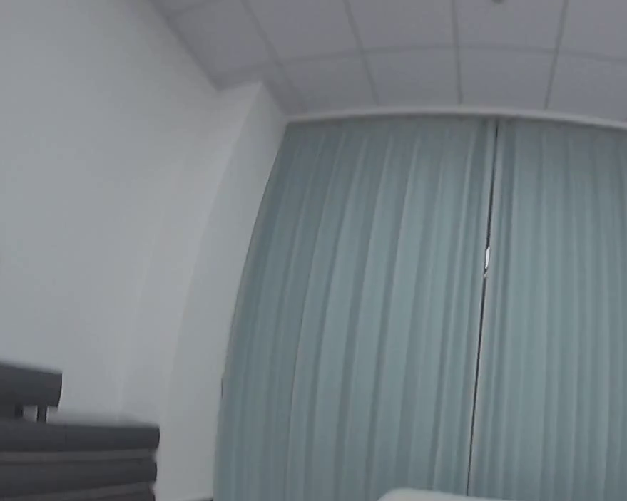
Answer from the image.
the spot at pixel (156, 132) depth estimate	2.53 meters
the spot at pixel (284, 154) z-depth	3.10 meters
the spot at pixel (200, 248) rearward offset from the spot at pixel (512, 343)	0.64 meters
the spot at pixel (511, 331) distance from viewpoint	1.81 meters
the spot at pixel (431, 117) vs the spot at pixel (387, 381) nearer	The spot at pixel (387, 381)
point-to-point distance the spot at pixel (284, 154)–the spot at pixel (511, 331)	2.17 meters
